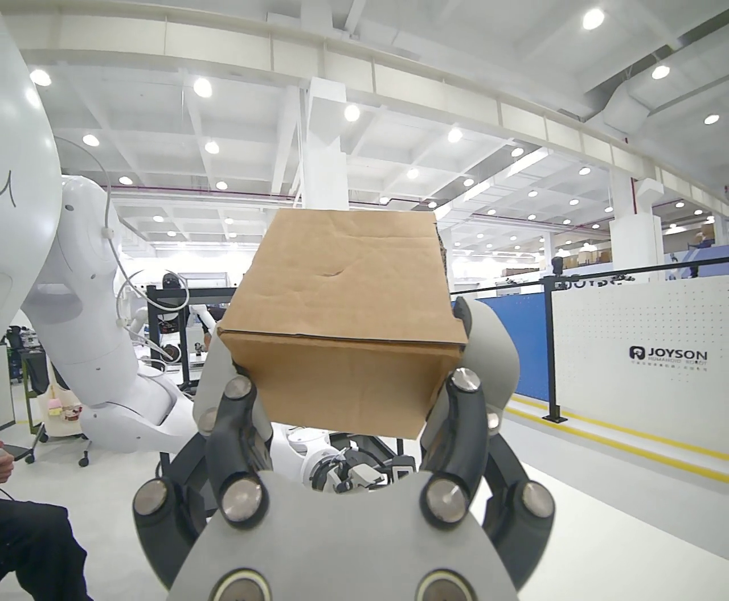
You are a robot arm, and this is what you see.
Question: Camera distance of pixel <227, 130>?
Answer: 366.4cm.

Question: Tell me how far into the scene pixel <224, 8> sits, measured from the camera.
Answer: 267.4cm.

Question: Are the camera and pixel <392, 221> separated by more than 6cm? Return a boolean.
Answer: True

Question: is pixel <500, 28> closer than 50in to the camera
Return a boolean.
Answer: False

